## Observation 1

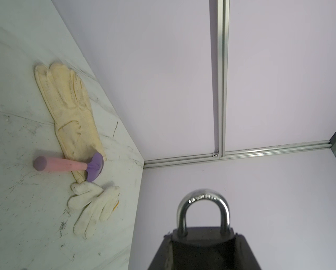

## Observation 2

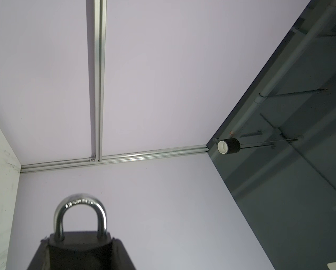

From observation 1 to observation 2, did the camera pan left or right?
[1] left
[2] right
[2]
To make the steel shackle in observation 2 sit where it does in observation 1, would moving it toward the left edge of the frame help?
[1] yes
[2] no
[2]
